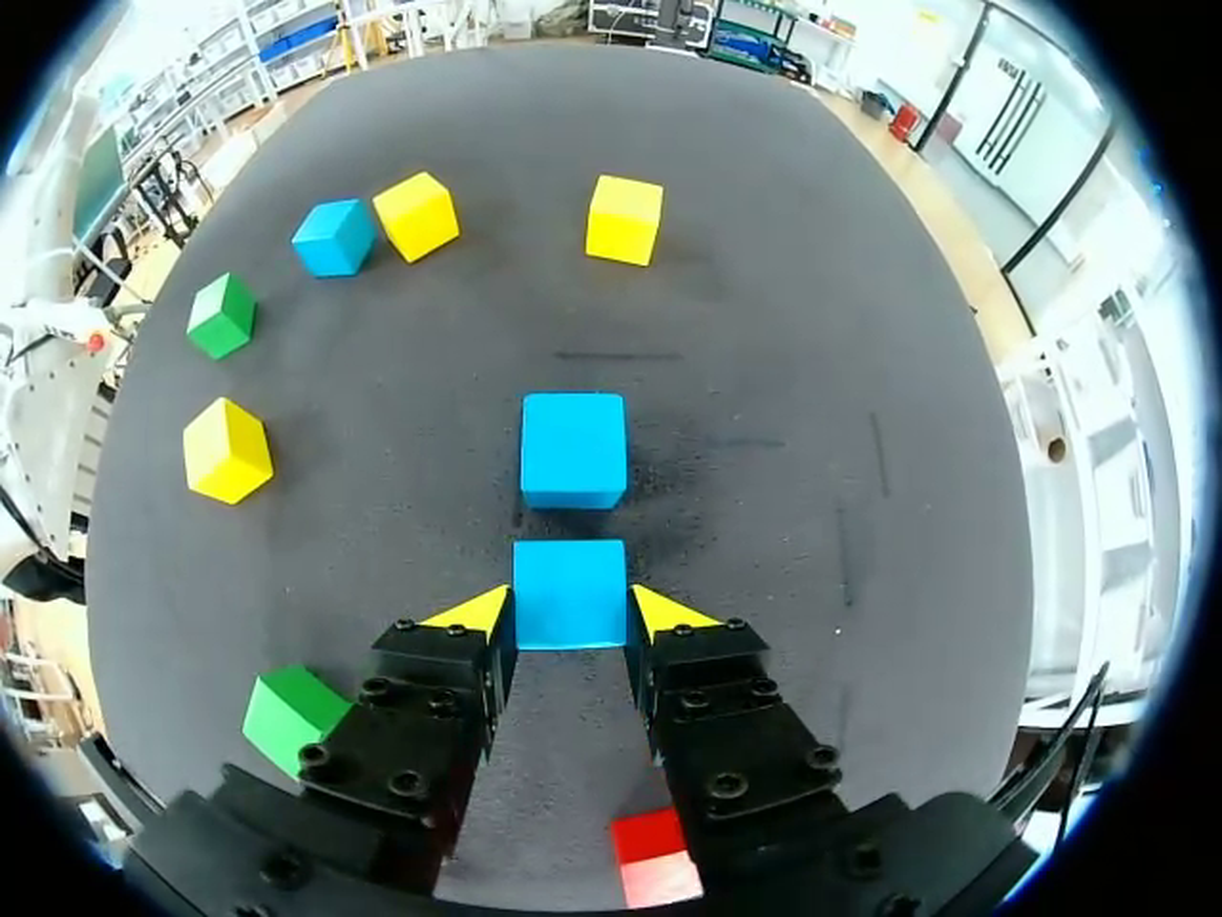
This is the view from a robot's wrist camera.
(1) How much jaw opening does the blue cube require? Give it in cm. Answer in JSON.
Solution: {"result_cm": 3.0}
